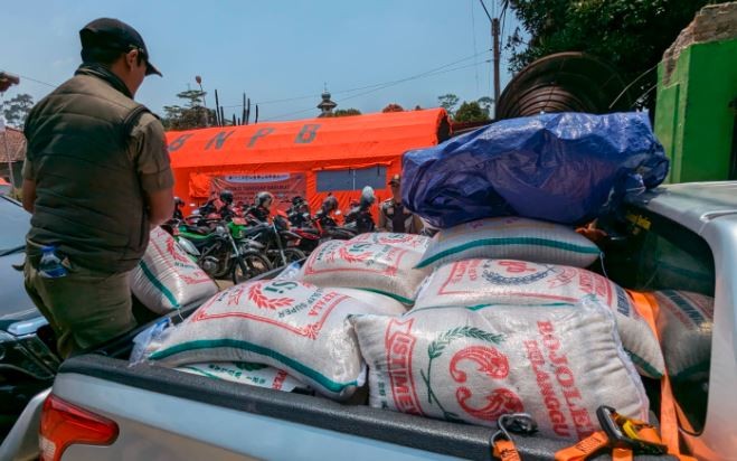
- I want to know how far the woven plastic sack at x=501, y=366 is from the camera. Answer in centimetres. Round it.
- 134 cm.
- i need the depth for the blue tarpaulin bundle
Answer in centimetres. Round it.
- Depth: 194 cm.
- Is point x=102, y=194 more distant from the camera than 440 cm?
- nope
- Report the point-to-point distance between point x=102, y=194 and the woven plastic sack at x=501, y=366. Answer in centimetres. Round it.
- That's roughly 145 cm.
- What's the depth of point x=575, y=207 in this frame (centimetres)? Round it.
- It's 200 cm away.
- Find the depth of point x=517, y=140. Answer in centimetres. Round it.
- Roughly 193 cm from the viewpoint.
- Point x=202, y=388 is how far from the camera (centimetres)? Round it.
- Maybe 145 cm.
